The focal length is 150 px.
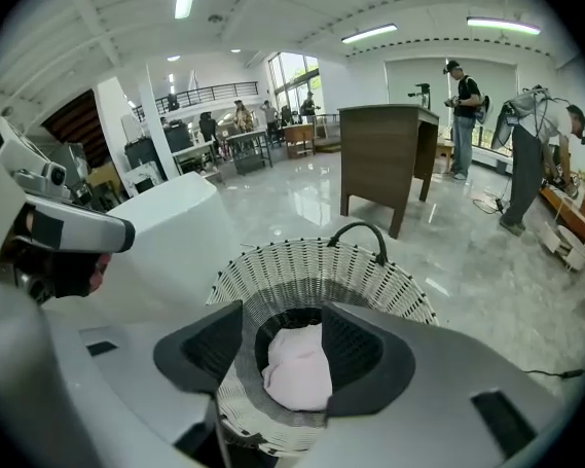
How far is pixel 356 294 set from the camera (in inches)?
15.11

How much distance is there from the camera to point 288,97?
14.649 feet

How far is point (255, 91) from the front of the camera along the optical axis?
4.518 m

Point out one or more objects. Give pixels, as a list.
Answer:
- cloth (297, 370)

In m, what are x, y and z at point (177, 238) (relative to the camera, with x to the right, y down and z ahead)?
(-0.216, 0.010, 0.248)

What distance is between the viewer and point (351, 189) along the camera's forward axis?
3.332 ft

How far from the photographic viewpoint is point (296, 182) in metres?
2.043

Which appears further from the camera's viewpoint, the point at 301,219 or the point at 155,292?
the point at 301,219

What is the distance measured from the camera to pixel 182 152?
2.023 meters

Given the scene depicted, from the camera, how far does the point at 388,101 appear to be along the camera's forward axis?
10.076 ft

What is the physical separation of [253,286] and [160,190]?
2.452 feet

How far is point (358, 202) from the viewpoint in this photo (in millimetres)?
1356

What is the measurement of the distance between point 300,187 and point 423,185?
51.65 inches

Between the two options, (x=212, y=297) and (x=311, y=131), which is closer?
(x=212, y=297)

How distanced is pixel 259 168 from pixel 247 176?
0.607 meters

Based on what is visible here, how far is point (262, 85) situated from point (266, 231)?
254.01 inches

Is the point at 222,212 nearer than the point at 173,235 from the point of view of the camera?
No

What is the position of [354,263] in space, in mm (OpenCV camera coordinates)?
(147, 72, 355)
